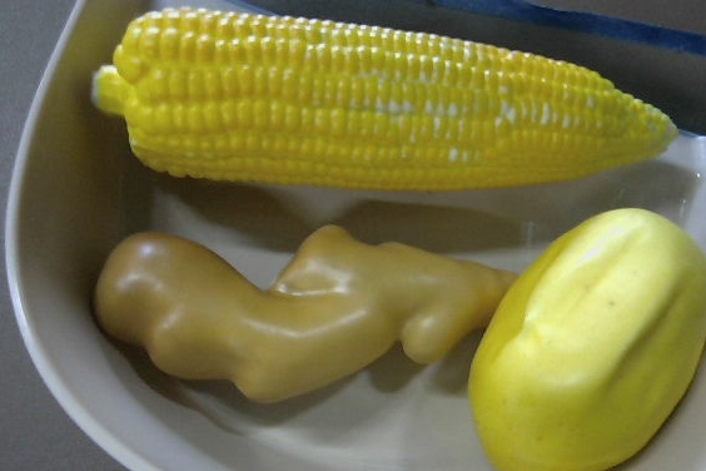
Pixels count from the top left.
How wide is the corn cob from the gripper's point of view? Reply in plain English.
The corn cob is approximately 4.6 centimeters in width.

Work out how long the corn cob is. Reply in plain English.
At its longest, the corn cob measures roughly 18.8 centimeters.

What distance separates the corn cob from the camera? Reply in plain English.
The corn cob lies at roughly 15.9 centimeters from the camera.

